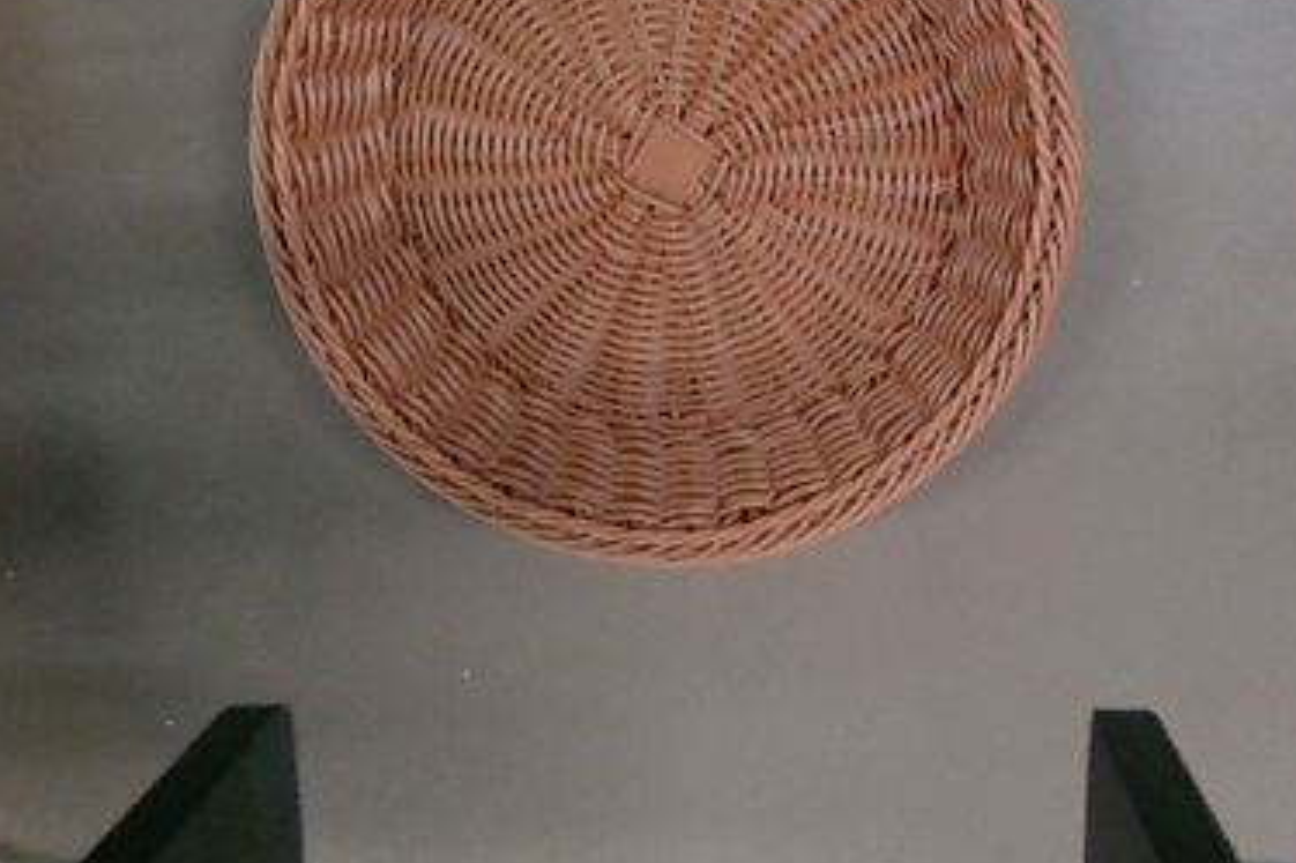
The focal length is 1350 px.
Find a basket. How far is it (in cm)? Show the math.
Position in the image: (667, 116)
Edges: (254, 150), (1075, 150)
Span in pixels = 1075 − 254 = 821 px
True span ≈ 29.1 cm
Depth = focal length × true span / span in pixels = 1350 × 29.1 / 821 = 47.9 cm
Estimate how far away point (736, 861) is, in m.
0.604
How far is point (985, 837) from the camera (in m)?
0.599
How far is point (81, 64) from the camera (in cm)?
52.5
